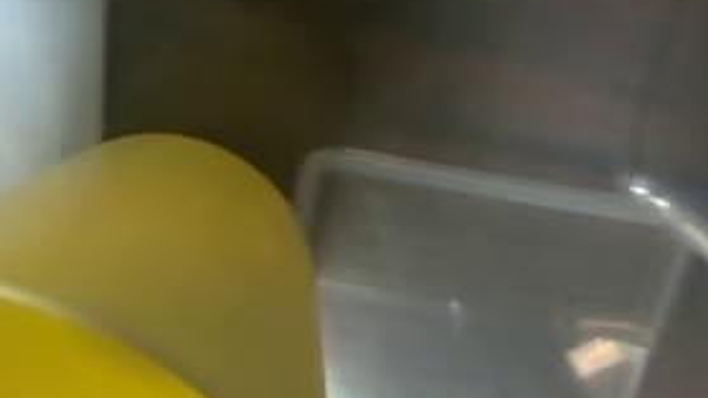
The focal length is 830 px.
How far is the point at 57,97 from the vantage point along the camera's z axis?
0.16m

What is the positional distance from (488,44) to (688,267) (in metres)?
0.06

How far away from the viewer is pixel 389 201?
0.17 metres

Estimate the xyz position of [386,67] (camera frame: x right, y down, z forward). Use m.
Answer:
(0.006, -0.025, 0.159)

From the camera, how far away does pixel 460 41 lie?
6.22 inches

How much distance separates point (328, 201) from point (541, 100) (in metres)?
0.04

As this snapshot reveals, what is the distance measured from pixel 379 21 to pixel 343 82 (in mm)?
13

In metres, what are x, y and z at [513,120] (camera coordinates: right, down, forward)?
(0.030, -0.015, 0.163)

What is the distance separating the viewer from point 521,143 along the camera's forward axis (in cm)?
16.5

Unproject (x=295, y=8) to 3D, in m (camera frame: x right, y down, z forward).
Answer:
(-0.011, -0.035, 0.156)

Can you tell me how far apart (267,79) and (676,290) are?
9.4 centimetres

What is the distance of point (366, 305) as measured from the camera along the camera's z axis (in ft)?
0.58

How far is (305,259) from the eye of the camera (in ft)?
0.52

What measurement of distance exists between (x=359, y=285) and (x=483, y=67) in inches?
2.02

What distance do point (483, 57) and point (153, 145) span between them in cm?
6.4

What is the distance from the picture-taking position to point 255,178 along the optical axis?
161 millimetres

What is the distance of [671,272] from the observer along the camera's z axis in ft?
0.57

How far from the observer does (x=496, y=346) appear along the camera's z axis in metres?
0.18
